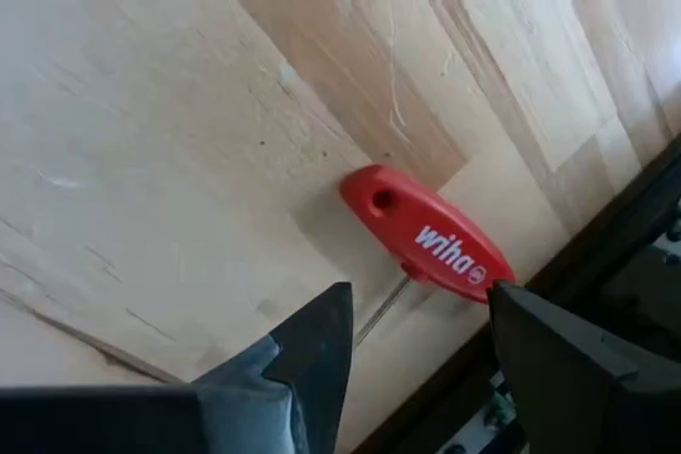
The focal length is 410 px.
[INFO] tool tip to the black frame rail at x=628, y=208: 4.2 in
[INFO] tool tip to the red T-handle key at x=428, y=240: 1.0 in
